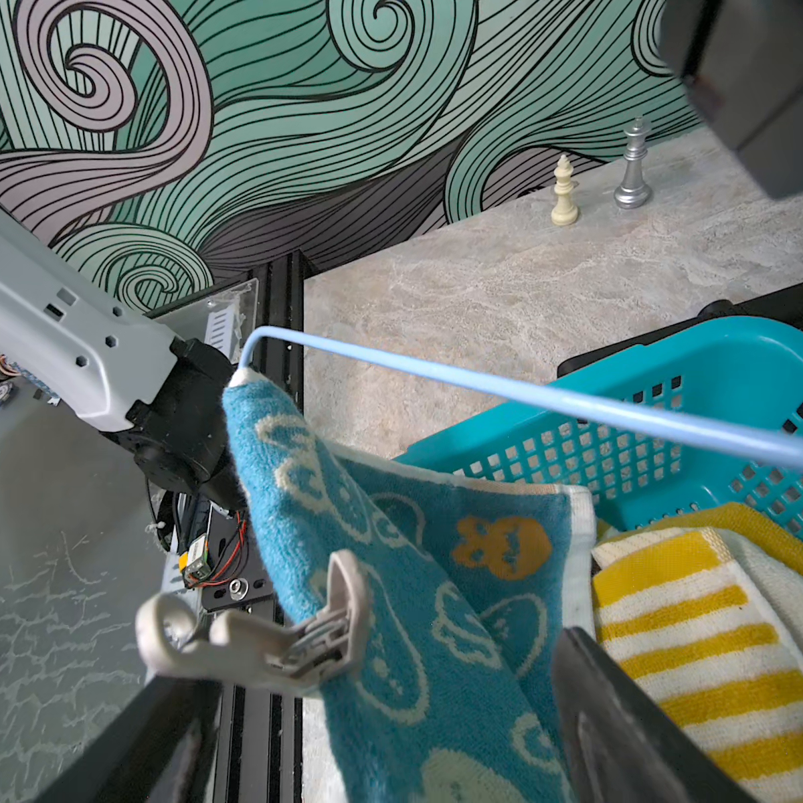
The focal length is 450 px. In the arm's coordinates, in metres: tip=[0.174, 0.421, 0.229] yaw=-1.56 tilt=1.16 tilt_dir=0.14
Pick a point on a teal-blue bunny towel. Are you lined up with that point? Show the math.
Teal-blue bunny towel: pixel (469, 550)
Where the gripper would land if lowered vertically: (486, 739)
Gap right in the picture ≈ 0.011 m (measured in the arm's xy plane; from this camera angle, the point appears left of the landing spot)
Gap up in the picture ≈ 0.073 m
Picture right, in the arm's axes = (cos(yaw), sin(yaw)) = (cos(-1.56), sin(-1.56)) = (0.011, -1.000)
Picture up, in the arm's axes = (-sin(yaw), cos(yaw)) = (1.000, 0.011)
Move = gap right × picture right + gap up × picture up = 0.011 × (0.011, -1.000) + 0.073 × (1.000, 0.011) = (0.073, -0.010) m
New position = tip + move = (0.174, 0.421) + (0.073, -0.010) = (0.247, 0.411) m
Distance to move = √(0.073² + (-0.010)²) = 0.074 m
Lined up (within 0.02 m)? 0.074 ≥ 0.02, so no
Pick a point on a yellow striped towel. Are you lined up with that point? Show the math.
Yellow striped towel: pixel (692, 631)
Where the gripper would land if lowered vertically: (486, 739)
Gap right in the picture ≈ 0.097 m
Gap up in the picture ≈ 0.027 m
Picture right, in the arm's axes = (cos(yaw), sin(yaw)) = (cos(-1.56), sin(-1.56)) = (0.011, -1.000)
Picture up, in the arm's axes = (-sin(yaw), cos(yaw)) = (1.000, 0.011)
Move = gap right × picture right + gap up × picture up = 0.097 × (0.011, -1.000) + 0.027 × (1.000, 0.011) = (0.028, -0.097) m
New position = tip + move = (0.174, 0.421) + (0.028, -0.097) = (0.202, 0.324) m
Distance to move = √(0.028² + (-0.097)²) = 0.101 m
Lined up (within 0.02 m)? 0.101 ≥ 0.02, so no
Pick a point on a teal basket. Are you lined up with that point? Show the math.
Teal basket: pixel (737, 369)
Where the gripper would land if lowered vertically: (486, 739)
Gap right in the picture ≈ 0.162 m
Gap up in the picture ≈ 0.141 m
Picture right, in the arm's axes = (cos(yaw), sin(yaw)) = (cos(-1.56), sin(-1.56)) = (0.011, -1.000)
Picture up, in the arm's axes = (-sin(yaw), cos(yaw)) = (1.000, 0.011)
Move = gap right × picture right + gap up × picture up = 0.162 × (0.011, -1.000) + 0.141 × (1.000, 0.011) = (0.143, -0.160) m
New position = tip + move = (0.174, 0.421) + (0.143, -0.160) = (0.317, 0.261) m
Distance to move = √(0.143² + (-0.160)²) = 0.215 m
Lined up (within 0.02 m)? 0.215 ≥ 0.02, so no
